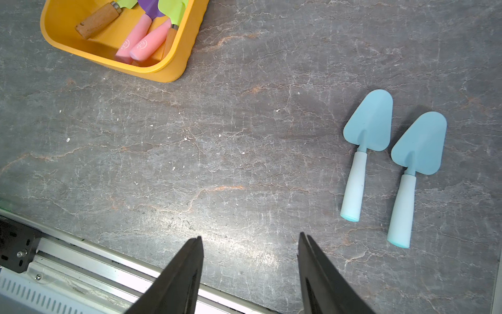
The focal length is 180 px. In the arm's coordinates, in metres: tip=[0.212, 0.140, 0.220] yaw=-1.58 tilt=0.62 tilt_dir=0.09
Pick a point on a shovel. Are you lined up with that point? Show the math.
Shovel: pixel (417, 151)
Going straight down, the gripper lands at: (256, 203)
Offset right in the picture ≈ 0.258 m
Offset up in the picture ≈ 0.084 m
Picture right, in the arm's axes = (cos(yaw), sin(yaw)) = (cos(-1.58), sin(-1.58)) = (-0.009, -1.000)
Picture up, in the arm's axes = (-sin(yaw), cos(yaw)) = (1.000, -0.009)
Move = offset right × picture right + offset up × picture up = 0.258 × (-0.009, -1.000) + 0.084 × (1.000, -0.009) = (0.082, -0.259) m
New position = tip + move = (0.212, 0.140) + (0.082, -0.259) = (0.294, -0.119) m
Distance to move = √(0.082² + (-0.259)²) = 0.272 m
Lined up (within 0.02 m)? 0.272 ≥ 0.02, so no
